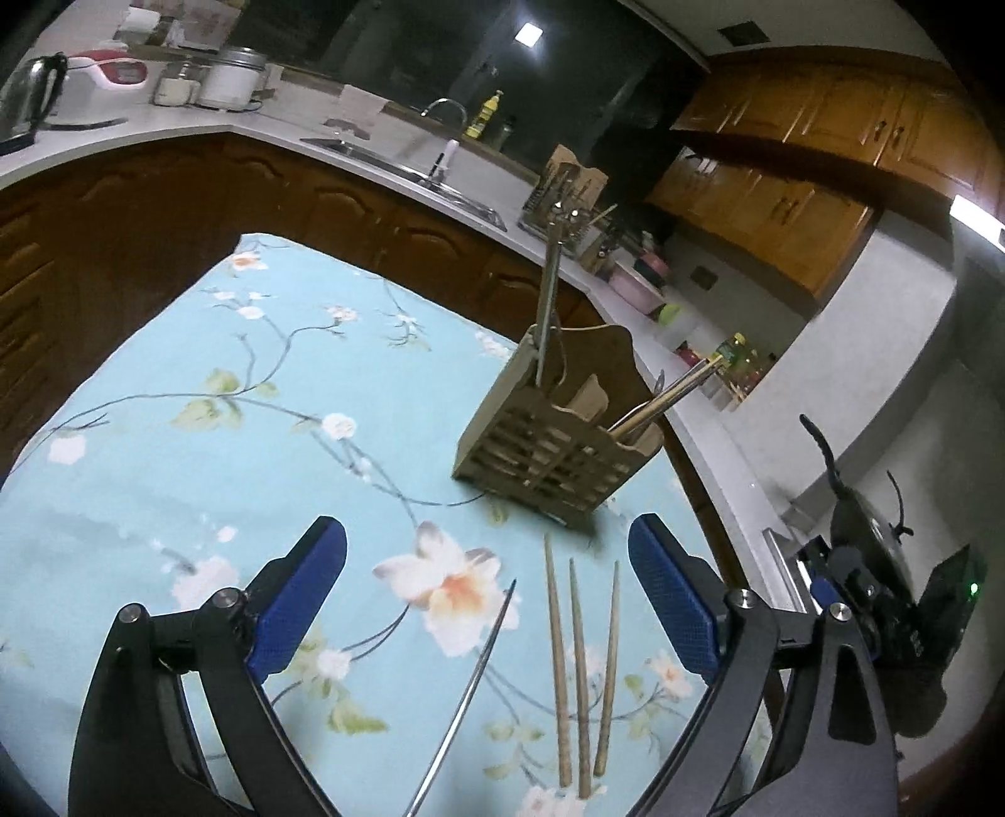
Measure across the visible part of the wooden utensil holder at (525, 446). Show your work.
True size ~ 18.8 cm
Opposite edges: (520, 503), (629, 334)
Size in pixels = sqrt((629 - 520)**2 + (503 - 334)**2) = 201 px
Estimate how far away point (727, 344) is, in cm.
119.0
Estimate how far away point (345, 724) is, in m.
0.153
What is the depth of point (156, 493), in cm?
18.0
